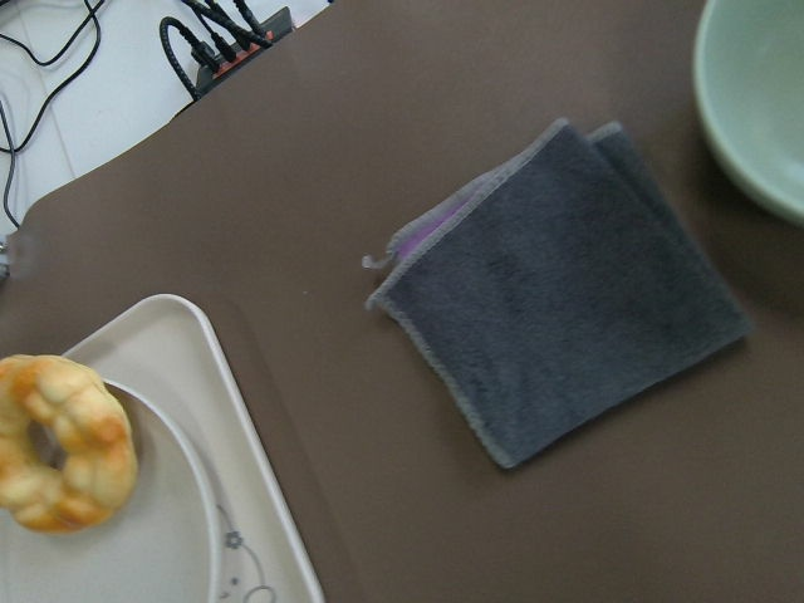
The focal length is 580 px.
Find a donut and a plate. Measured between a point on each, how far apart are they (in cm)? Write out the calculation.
Donut: at (54, 392), depth ≈ 30.3 cm
Plate: at (157, 552), depth ≈ 32.5 cm
Gap in the image plane ≈ 10.3 cm
Depth gap = 32.5 - 30.3 = 2.2 cm
Straight-line distance = √(gap in the image plane² + depth gap²) = √(10.3² + 2.2²) = 10.5 cm
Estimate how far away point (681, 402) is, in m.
0.252
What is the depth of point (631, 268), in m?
0.262
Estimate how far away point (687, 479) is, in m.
0.248
